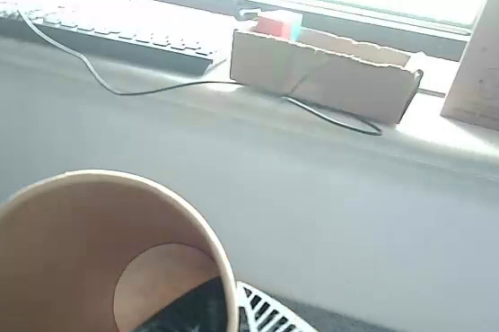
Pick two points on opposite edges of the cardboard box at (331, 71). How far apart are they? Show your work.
Physical size ≈ 18.2 cm
Endpoints: (232, 49), (416, 91)
Apparent size = √((416 - 232)² + (91 - 49)²) = 189 px
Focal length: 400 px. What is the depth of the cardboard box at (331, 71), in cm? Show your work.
Depth = focal length · physical size / apparent size = 400 · 18.2 / 189 = 38.5 cm
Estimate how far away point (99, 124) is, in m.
0.522
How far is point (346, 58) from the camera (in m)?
0.371
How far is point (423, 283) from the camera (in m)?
0.493
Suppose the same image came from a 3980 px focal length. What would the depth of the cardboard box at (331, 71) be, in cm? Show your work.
Depth = focal length · physical size / apparent size = 3980 · 18.2 / 189 = 383.3 cm
